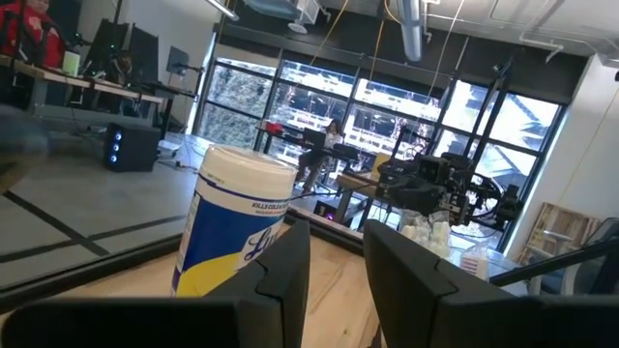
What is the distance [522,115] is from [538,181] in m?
0.882

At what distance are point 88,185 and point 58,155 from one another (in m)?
0.847

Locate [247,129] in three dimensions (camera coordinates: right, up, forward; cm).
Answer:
(-106.8, 79.7, 521.0)

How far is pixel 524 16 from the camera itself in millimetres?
3536

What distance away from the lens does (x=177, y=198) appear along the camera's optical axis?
3033mm

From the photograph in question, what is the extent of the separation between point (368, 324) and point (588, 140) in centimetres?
471.5

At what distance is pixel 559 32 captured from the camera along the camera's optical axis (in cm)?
358.6

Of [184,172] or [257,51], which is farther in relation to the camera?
[257,51]

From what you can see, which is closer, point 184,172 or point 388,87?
point 184,172

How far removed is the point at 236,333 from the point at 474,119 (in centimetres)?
482.6

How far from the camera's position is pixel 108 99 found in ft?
11.446

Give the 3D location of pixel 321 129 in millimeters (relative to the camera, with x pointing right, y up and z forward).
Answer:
(155, 740, 4843)

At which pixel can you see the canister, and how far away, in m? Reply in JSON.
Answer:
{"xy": [233, 232], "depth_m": 0.321}

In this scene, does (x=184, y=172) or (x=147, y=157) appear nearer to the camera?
(x=147, y=157)

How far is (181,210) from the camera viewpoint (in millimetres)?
2808

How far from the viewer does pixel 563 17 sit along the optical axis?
3364 mm

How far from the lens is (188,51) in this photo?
4.778 metres

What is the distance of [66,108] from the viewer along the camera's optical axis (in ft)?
9.883
